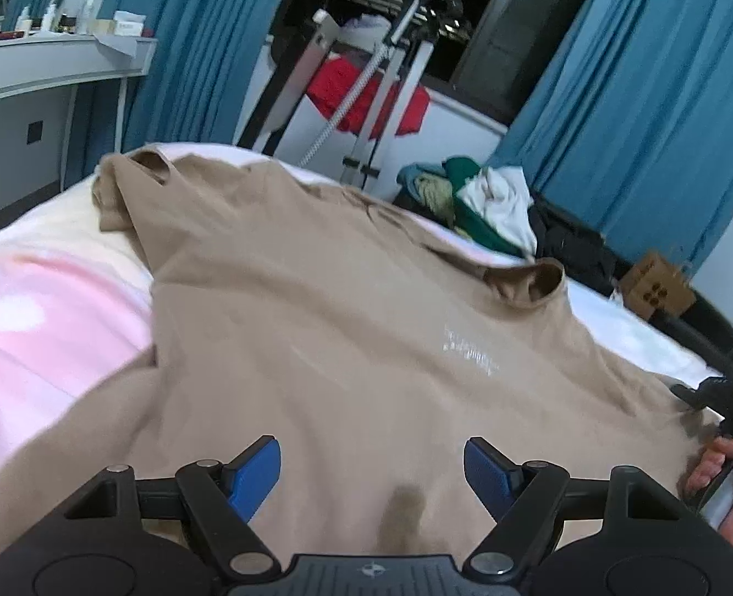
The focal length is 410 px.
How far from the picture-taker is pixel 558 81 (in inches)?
51.65

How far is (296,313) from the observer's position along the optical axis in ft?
0.950

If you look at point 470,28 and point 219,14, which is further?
point 470,28

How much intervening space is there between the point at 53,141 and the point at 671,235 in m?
2.860

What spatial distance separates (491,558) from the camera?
5.6 cm

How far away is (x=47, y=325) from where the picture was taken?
188mm

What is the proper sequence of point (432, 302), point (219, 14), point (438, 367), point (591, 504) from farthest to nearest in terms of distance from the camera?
point (219, 14)
point (432, 302)
point (438, 367)
point (591, 504)

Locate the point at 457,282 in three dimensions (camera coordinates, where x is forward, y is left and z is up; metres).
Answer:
(0.429, -0.096, 0.018)

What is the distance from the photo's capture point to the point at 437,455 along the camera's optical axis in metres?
0.233

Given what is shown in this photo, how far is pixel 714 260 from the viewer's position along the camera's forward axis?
154.3 cm

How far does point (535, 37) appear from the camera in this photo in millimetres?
1430

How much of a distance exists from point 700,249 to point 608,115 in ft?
2.917

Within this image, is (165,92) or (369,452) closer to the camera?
(369,452)

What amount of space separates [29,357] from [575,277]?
4.455 ft

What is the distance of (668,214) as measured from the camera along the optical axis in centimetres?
154.2

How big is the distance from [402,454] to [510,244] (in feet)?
3.536

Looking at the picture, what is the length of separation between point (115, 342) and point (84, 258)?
0.087 m

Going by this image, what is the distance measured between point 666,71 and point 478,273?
5.652 feet

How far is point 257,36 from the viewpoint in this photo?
1.327m

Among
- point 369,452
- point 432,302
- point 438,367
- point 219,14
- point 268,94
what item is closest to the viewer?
point 369,452

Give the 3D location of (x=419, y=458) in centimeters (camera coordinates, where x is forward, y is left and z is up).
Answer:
(22.6, -3.1, -9.3)

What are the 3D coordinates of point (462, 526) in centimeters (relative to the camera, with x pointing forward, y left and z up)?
(19.5, -5.3, -12.3)

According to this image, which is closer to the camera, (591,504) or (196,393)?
(591,504)
